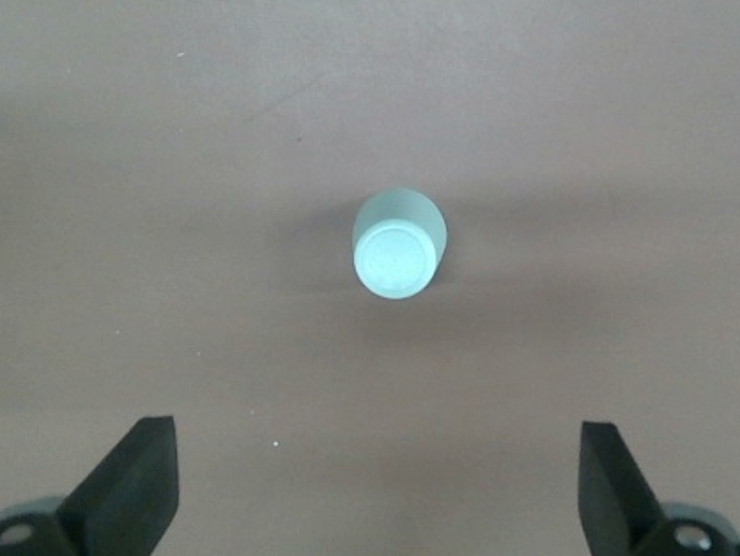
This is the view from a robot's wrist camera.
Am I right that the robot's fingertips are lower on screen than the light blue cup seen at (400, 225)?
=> yes
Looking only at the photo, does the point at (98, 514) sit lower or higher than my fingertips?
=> lower
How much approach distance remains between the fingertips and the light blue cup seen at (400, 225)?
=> 30.3 cm
